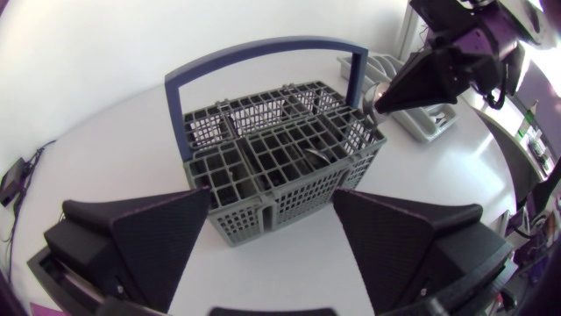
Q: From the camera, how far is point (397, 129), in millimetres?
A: Looks like 402 millimetres.
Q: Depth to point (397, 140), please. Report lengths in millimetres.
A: Looks like 377 millimetres.
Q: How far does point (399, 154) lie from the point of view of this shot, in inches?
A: That's 13.7 inches.
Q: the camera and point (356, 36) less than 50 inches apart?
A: Yes
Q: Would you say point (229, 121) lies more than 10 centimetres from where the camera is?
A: Yes
